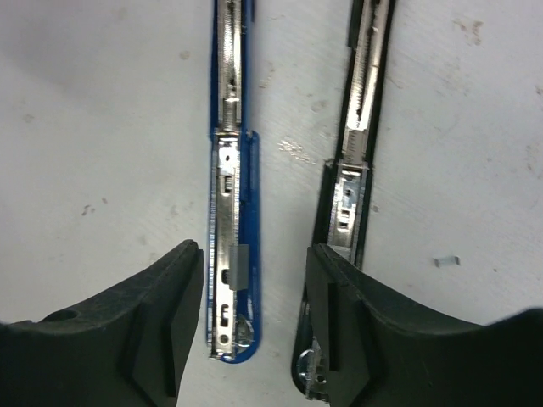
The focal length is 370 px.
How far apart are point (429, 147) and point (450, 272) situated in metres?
0.080

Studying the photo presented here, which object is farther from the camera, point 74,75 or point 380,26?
point 74,75

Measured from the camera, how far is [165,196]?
25.4cm

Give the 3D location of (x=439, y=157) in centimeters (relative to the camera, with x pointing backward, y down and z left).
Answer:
(-23.5, -2.9, -10.6)

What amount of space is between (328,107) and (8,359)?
0.751ft

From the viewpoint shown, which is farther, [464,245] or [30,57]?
[30,57]

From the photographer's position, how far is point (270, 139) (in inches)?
9.73

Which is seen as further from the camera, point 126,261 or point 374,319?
point 126,261

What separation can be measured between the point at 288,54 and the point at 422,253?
0.156 meters

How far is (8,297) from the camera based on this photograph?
10.47 inches

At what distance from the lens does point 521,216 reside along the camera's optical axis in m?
0.229

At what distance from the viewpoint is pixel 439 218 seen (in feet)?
0.769

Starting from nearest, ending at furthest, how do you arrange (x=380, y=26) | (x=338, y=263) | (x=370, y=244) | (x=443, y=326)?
(x=443, y=326) < (x=338, y=263) < (x=380, y=26) < (x=370, y=244)

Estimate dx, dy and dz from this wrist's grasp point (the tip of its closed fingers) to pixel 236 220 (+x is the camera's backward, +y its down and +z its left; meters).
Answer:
(-0.071, -0.008, 0.014)

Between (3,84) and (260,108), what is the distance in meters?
0.198

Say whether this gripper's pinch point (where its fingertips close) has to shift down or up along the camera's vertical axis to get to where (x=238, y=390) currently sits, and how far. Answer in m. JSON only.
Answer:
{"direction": "down", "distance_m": 0.108}

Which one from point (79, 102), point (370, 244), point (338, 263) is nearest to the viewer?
point (338, 263)

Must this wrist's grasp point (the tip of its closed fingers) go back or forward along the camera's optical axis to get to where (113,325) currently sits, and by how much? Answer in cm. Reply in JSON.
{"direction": "back", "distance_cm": 8.4}

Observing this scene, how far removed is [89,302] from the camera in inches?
3.21

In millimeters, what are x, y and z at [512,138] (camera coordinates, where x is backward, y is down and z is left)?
(-231, -40, -149)

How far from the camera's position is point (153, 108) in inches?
10.08

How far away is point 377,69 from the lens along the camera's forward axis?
21.4 centimetres

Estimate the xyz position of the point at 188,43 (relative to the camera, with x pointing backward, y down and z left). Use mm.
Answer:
(-254, -112, 58)

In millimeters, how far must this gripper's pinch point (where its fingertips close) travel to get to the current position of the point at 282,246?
97

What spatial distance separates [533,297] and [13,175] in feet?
1.194

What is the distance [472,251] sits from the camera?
232 mm

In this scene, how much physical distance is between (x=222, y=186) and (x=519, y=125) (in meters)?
0.188
